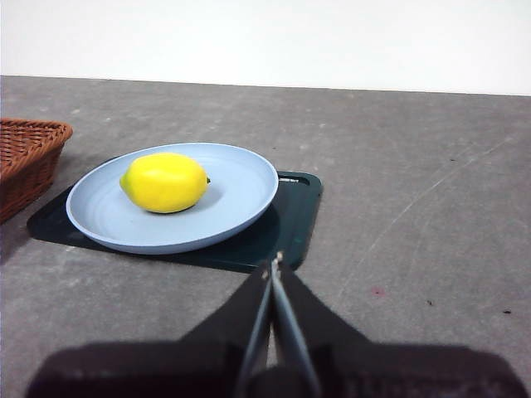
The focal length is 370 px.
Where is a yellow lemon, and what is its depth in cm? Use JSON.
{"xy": [164, 182], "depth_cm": 33.4}
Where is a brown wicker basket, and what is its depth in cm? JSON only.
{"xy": [25, 152], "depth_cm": 35.9}
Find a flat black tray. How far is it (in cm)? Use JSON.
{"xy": [290, 225], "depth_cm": 35.1}
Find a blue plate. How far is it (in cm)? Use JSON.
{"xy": [241, 186], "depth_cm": 39.5}
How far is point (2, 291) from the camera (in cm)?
29.3
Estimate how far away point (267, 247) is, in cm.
32.5
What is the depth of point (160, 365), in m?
0.054
